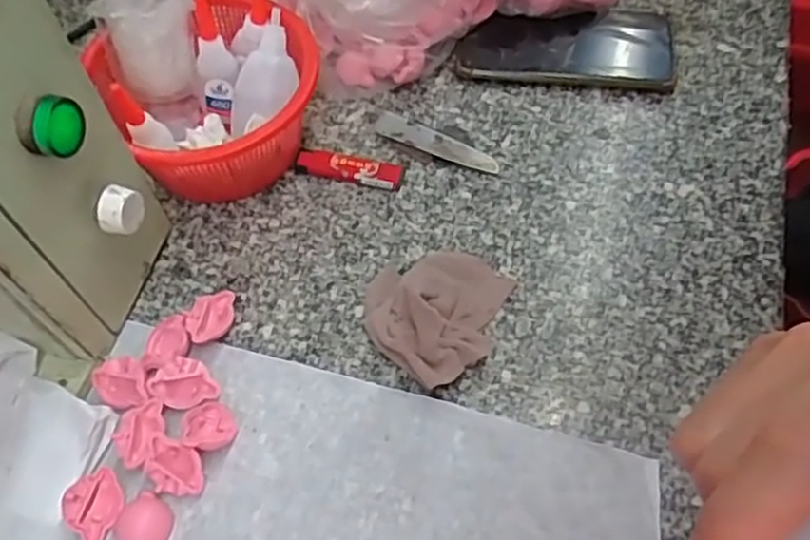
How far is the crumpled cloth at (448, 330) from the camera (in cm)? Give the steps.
Edge pixels: (366, 289), (513, 289)
True size ≈ 8.8 cm
Size in pixels = 513 - 366 = 147 px
Focal length ≈ 720 px
Depth = focal length × true size / size in pixels = 720 × 8.8 / 147 = 43.1 cm
